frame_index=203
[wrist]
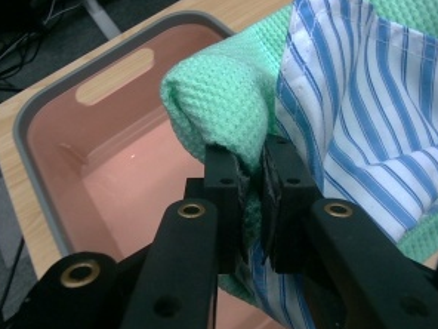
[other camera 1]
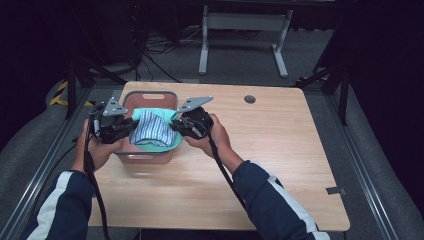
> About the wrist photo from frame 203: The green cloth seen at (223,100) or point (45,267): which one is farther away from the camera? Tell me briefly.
Point (45,267).
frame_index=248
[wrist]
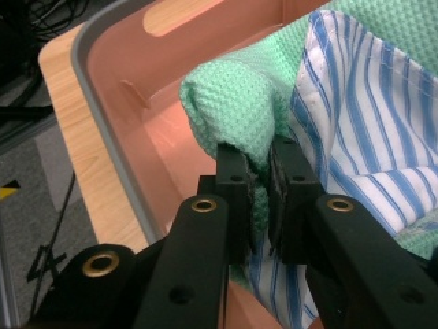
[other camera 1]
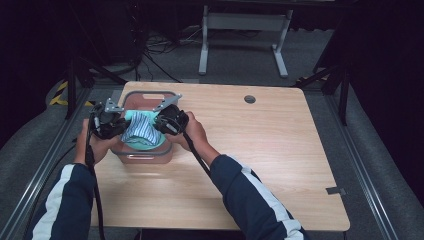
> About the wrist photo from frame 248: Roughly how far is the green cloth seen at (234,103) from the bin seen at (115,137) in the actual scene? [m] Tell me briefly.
Roughly 0.099 meters in a straight line.
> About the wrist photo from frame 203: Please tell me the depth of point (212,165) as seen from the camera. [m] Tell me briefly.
Somewhere near 0.090 meters.
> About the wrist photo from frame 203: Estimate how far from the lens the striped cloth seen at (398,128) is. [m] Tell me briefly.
Roughly 0.107 meters from the viewpoint.
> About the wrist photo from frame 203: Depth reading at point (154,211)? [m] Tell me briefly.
Depth: 0.294 meters.
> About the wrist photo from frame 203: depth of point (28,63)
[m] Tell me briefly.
About 1.506 meters from the camera.
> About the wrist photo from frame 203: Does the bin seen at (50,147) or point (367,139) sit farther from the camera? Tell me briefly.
The bin seen at (50,147) lies farther out.
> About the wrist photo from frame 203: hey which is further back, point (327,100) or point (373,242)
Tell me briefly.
Farther: point (327,100)
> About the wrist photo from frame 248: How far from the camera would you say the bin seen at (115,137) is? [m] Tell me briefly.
Somewhere near 0.170 meters.
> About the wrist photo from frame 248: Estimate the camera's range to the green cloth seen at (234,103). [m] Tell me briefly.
0.094 meters, roughly.
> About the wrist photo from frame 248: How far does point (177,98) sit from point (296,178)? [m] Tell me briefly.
Looks like 0.211 meters.
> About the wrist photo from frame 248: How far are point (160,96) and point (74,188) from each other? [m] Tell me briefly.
0.925 meters
